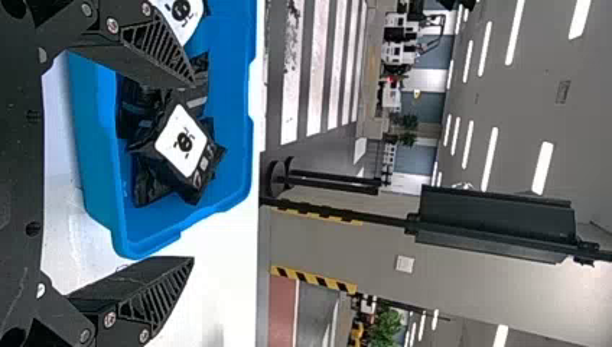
Input: Please tell me the depth of pixel 338,234 as seen from the camera.
Output: Pixel 338,234 sits about 2.61 metres away.
Input: Which is further into the scene, the black packet at 181,145 or pixel 536,323?
Output: Pixel 536,323, it's more distant.
Input: What's the depth of pixel 299,73 in this frame?
Output: Looks like 2.95 metres.
Input: checking depth order, pixel 315,294 or pixel 412,94 nearer the camera?
Output: Pixel 315,294 is nearer the lens.
